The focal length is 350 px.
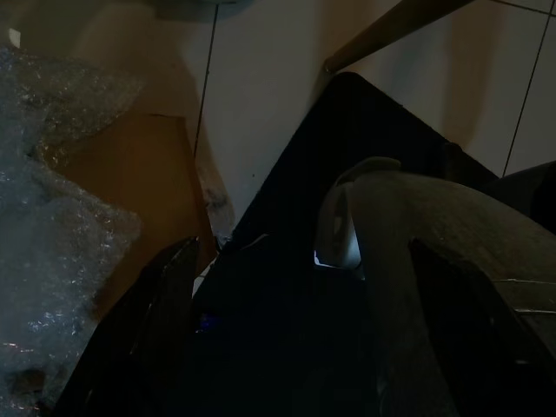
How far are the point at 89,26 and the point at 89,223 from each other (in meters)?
0.374

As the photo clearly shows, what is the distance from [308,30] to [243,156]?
0.716 ft

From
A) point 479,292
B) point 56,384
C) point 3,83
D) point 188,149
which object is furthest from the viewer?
point 188,149

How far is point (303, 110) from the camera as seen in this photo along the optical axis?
557 mm

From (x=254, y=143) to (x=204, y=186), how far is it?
0.343 feet

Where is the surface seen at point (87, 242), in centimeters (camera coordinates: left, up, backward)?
(12.7, -2.2, -22.8)

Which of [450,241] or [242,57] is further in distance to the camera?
[242,57]

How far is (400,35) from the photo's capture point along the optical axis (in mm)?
350

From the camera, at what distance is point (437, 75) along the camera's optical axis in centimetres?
57.8

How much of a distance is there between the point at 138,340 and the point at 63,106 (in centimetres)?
27.7

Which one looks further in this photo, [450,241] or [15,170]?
[15,170]

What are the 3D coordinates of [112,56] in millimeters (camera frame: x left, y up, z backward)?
(233, 213, -481)

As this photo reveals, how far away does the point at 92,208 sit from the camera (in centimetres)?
22.9

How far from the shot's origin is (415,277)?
12.0 centimetres

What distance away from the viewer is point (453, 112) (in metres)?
0.598

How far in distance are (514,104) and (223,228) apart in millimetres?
559

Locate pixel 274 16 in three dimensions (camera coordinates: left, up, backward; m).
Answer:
(0.006, 0.291, -0.520)

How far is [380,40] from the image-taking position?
1.222 ft

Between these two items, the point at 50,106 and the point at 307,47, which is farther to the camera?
the point at 307,47

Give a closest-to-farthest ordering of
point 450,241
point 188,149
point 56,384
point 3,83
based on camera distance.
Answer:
point 450,241, point 3,83, point 56,384, point 188,149

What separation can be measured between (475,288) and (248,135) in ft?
1.637

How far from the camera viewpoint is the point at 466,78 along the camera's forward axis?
589 millimetres

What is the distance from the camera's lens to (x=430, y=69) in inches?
22.61
